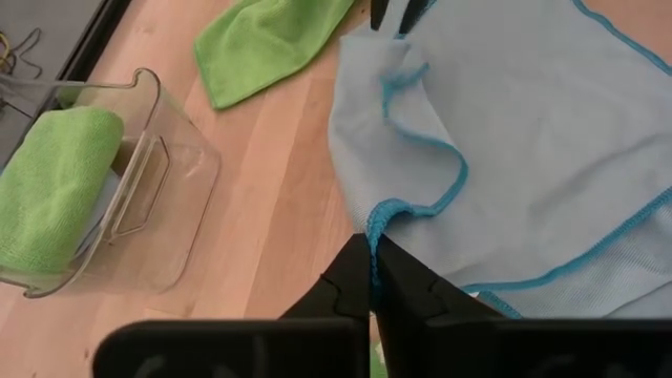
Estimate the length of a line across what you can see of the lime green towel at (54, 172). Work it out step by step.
Real size: about 14.6 cm
Edge pixels: (14, 269), (82, 108)
Apparent size = sqrt((82 - 14)^2 + (269 - 108)^2) = 175 px
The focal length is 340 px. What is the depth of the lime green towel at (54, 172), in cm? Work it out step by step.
Depth = focal length * real size / apparent size = 340 * 14.6 / 175 = 28.4 cm
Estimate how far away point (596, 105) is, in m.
0.28
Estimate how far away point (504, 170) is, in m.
0.28
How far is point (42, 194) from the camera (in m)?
0.30
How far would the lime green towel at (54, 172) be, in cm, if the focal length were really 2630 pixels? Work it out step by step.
Depth = focal length * real size / apparent size = 2630 * 14.6 / 175 = 219.4 cm
